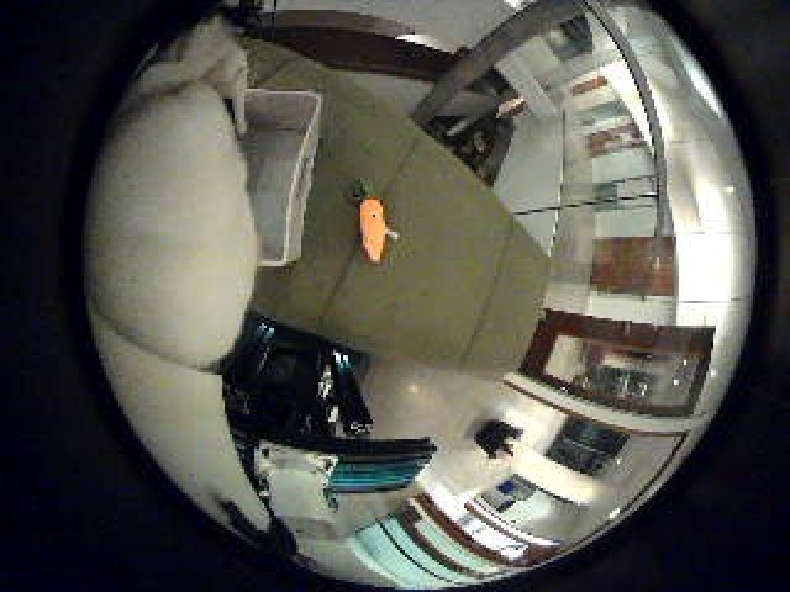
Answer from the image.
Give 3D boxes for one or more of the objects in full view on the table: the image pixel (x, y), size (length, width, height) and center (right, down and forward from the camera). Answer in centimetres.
- orange carrot toy: [374, 230], [21.8, 9.6, 6.0], [-6.6, -19.6, 45.3] cm

